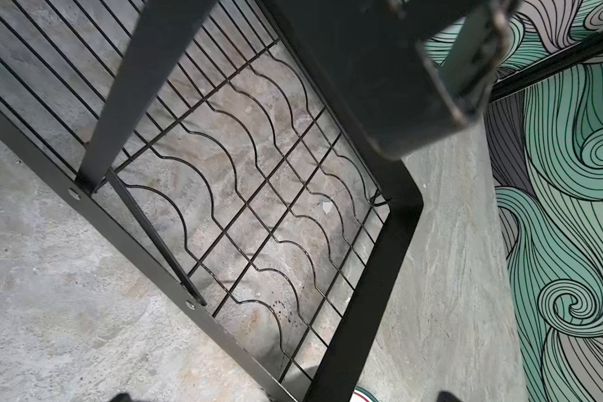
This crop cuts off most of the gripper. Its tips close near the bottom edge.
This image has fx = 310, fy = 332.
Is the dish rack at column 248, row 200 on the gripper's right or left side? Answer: left
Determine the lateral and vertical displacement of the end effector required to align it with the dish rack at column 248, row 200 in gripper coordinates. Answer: 3.4 cm to the left, 2.5 cm down
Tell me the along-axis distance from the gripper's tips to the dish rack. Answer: 21.0 cm
